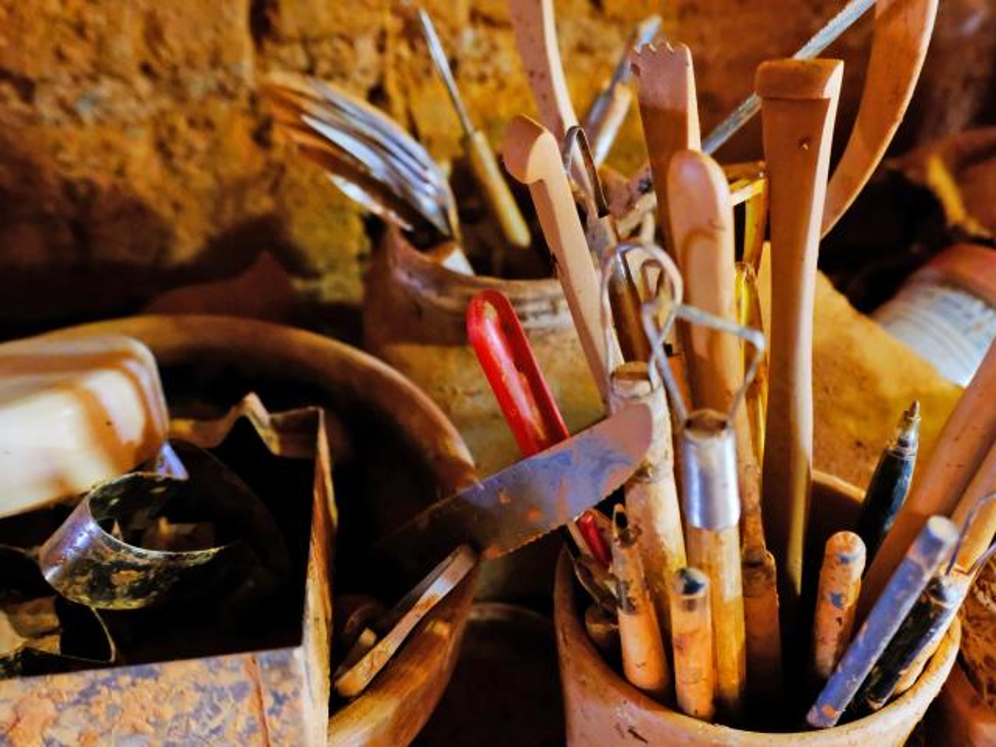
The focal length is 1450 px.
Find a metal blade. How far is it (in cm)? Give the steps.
Location: (531, 492)
Edges: (378, 554), (649, 436)
Span in pixels = √((649 − 378)² + (554 − 436)²) = 296 px
Physical span ≈ 9.0 cm
Depth = focal length × physical span / span in pixels = 1450 × 9.0 / 296 = 44.1 cm
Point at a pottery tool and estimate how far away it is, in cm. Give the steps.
Location: (794, 293)
Edges: (785, 620), (799, 64)
Span in pixels = √((799 − 785)² + (620 − 64)²) = 556 px
Physical span ≈ 16.0 cm
Depth = focal length × physical span / span in pixels = 1450 × 16.0 / 556 = 41.7 cm
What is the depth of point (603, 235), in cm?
42.2
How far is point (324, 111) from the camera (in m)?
0.565
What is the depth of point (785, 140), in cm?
40.2
